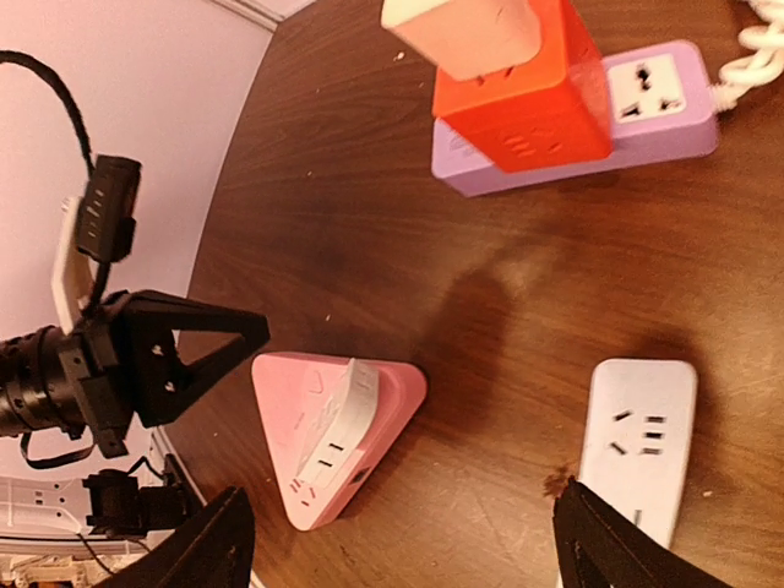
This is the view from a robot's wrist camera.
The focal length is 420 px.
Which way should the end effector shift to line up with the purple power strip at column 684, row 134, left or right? right
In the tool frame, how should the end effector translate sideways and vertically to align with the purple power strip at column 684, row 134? 5.0in right; 3.6in up
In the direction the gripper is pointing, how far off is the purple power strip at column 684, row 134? ~3.9in
